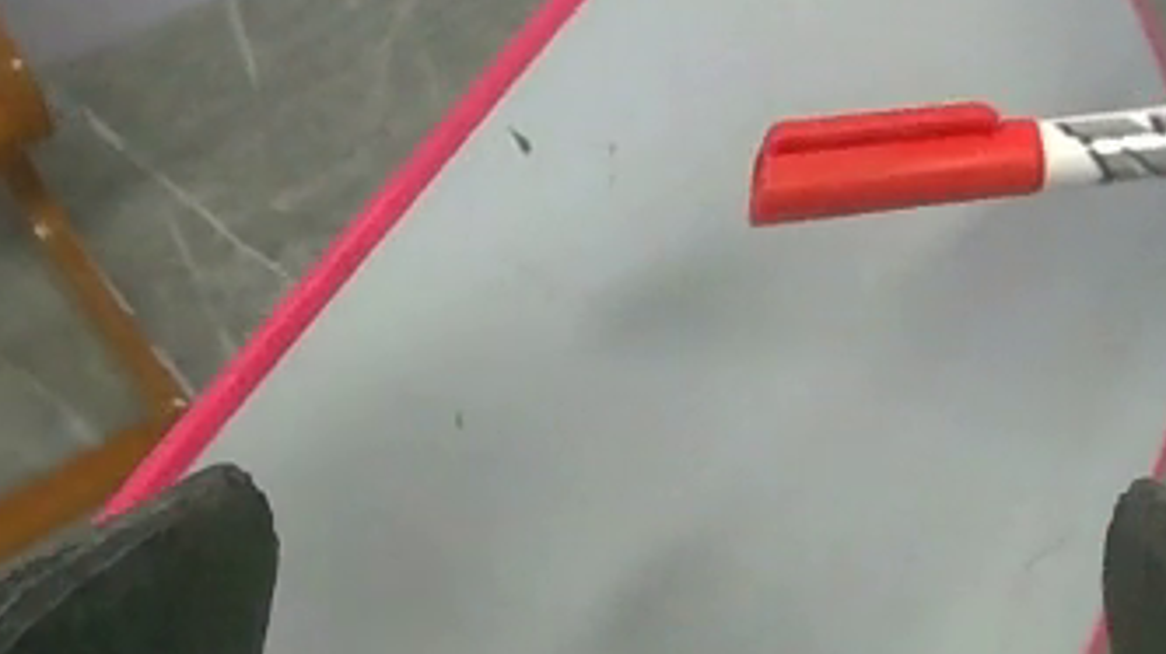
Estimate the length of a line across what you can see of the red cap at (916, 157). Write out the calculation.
Actual size ≈ 4.1 cm
Edges: (752, 176), (1041, 143)
Size in pixels = √((1041 - 752)² + (176 - 143)²) = 291 px
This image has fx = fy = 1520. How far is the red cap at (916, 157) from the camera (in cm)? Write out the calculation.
Depth = focal length × actual size / size in pixels = 1520 × 4.1 / 291 = 21.4 cm
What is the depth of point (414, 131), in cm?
66.3
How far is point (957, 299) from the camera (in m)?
0.44
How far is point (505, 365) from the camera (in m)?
0.31
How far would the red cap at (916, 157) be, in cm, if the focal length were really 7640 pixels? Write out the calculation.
Depth = focal length × actual size / size in pixels = 7640 × 4.1 / 291 = 107.6 cm
